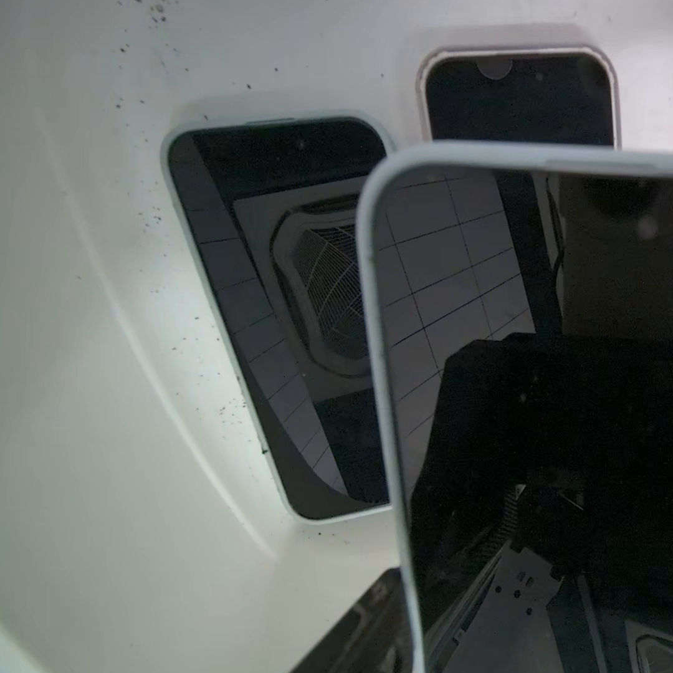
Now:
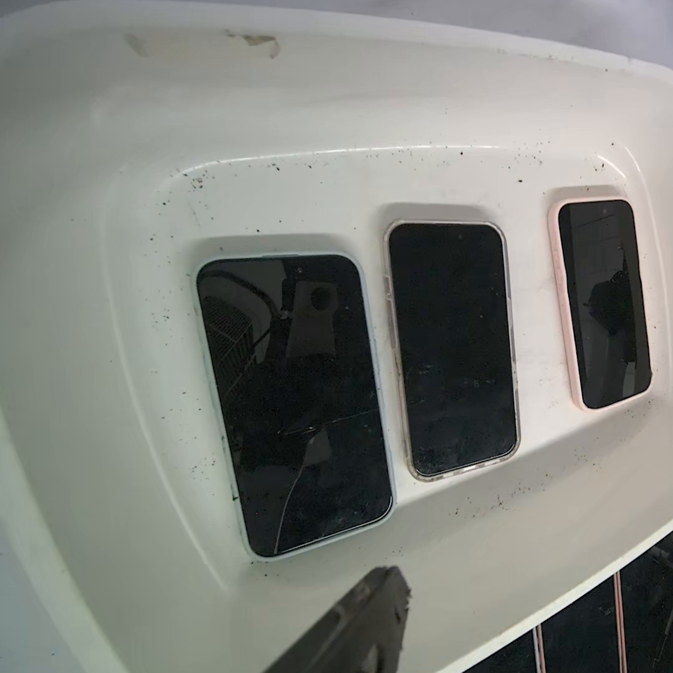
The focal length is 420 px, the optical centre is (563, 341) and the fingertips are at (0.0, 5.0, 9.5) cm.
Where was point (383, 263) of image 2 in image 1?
[421, 127]
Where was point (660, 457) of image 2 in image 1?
out of view
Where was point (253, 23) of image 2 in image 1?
out of view
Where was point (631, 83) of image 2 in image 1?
out of view
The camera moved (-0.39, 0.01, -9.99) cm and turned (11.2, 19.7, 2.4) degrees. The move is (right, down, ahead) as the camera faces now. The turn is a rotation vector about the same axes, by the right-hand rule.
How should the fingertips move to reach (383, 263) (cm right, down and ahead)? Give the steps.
Match in image 1: (421, 127)
Lens distortion: small
With the camera's turn undone = (421, 127) rotated by (-11.2, -19.7, -2.4) degrees = (243, 202)
Disparity in x = 243 − 383 = -140 px
Pixels from centre = 243 − 563 = -320 px
Depth = (focal length × move right − pixels from centre × move ahead) / disparity = (420 × (-0.39) − (-320) × (-9.99)) / (-140) = (-163.8 − 3196.8) / (-140) = -3360.6 / (-140) = 24.0 cm
Right of the camera ≈ -10.3 cm
Down from the camera ≈ -4.2 cm
Offset = (right, down, depth) − fingertips = (-10.3, -4.2, 24.0) − (0.0, 5.0, 9.5) = (-10.3, -9.2, 14.5) cm
Would the fingertips close on that exact spot? no
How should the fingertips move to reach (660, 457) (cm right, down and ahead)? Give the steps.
Match in image 1: out of view, so can't triangulate
Estimated depth ≈ 33.8 cm
Right of the camera ≈ 7.8 cm
Down from the camera ≈ 8.7 cm
Offset = (right, down, depth) − fingertips = (7.8, 8.7, 33.8) − (0.0, 5.0, 9.5) = (7.8, 3.7, 24.3) cm
Would the fingertips close on that exact spot? no
